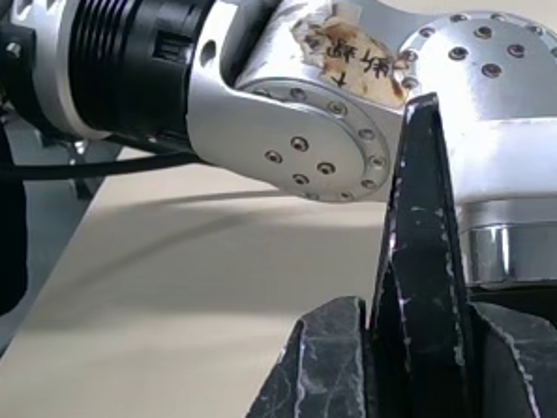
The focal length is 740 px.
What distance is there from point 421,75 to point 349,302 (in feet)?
0.451

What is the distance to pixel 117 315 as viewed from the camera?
0.274 m

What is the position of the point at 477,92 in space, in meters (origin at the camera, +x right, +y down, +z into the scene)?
(0.055, -0.032, 0.199)

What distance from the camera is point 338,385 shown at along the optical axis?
0.070 meters

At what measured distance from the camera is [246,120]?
0.741 feet

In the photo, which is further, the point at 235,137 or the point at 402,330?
the point at 235,137

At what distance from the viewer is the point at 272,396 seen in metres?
0.072

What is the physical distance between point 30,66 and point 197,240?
0.325 ft

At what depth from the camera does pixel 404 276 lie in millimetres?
86

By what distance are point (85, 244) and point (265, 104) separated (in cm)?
13.0

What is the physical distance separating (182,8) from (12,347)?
0.428 feet

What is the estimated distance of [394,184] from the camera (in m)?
0.094

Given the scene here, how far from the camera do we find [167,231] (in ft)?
1.040

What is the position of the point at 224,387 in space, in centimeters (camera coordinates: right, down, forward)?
(-1.7, 5.7, 23.7)

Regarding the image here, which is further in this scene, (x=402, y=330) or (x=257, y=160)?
(x=257, y=160)

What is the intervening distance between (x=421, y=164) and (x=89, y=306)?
0.211 meters

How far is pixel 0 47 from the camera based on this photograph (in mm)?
245

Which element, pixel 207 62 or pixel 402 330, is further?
pixel 207 62

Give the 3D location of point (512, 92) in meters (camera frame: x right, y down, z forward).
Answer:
(0.064, -0.032, 0.197)

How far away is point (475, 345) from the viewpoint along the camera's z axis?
0.287 feet
